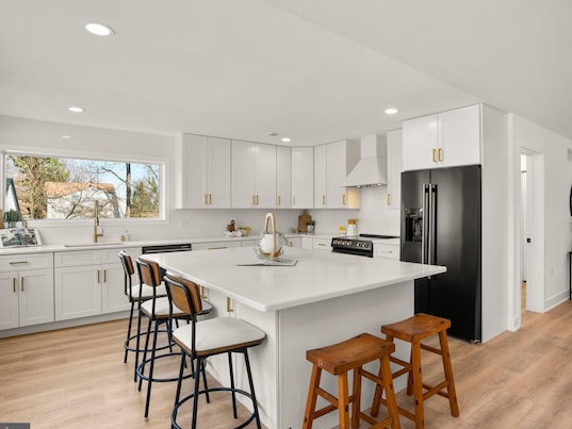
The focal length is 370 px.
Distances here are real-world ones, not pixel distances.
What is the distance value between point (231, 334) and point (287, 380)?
15.5 inches

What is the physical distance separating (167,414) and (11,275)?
2645mm

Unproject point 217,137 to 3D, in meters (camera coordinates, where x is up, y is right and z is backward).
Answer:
(1.12, -0.99, -5.41)

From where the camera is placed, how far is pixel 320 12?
204 centimetres

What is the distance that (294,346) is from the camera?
2.01 metres

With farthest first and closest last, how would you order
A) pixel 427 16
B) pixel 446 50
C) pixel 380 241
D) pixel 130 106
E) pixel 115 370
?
1. pixel 380 241
2. pixel 130 106
3. pixel 115 370
4. pixel 446 50
5. pixel 427 16

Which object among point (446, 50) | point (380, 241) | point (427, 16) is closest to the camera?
point (427, 16)

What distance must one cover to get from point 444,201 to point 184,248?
3282 mm

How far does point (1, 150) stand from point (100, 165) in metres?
1.04

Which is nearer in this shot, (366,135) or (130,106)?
(130,106)

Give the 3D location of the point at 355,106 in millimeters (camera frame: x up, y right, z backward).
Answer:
(1120, 725, -3803)

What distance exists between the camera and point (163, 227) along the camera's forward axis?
530 cm

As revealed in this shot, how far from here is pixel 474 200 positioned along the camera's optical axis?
139 inches

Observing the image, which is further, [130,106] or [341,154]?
[341,154]

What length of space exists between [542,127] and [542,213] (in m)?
1.09

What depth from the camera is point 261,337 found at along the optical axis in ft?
6.60

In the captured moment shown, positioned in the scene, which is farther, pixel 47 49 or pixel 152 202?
pixel 152 202

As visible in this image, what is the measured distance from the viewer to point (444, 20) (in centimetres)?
215

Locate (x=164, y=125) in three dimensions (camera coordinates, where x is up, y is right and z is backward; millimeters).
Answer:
(1132, -1534, -4697)

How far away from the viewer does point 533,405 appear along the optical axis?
7.90 ft

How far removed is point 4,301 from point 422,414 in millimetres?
4093

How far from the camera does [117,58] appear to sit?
2678mm

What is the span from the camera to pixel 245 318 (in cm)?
229
